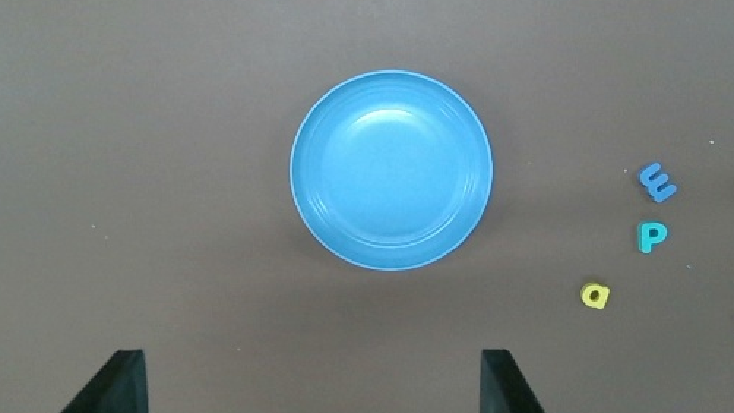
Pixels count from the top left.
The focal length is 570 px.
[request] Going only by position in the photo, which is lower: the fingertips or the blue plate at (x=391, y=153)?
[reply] The fingertips are lower in the photo.
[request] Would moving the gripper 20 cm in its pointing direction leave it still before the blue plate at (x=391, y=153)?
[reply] yes
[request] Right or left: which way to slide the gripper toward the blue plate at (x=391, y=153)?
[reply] My answer: right.
